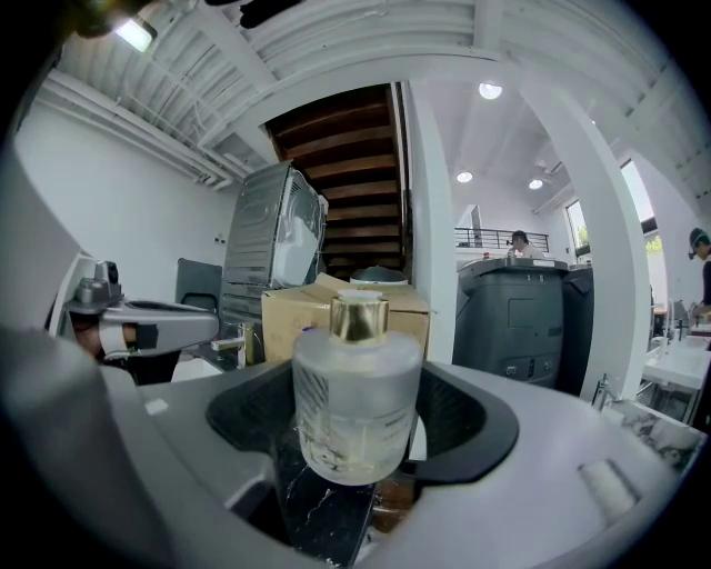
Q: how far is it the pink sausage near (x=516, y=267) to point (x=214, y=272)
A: The camera can't see the pink sausage from here.
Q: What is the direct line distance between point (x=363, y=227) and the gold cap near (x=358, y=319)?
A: Just about 2.18 meters.
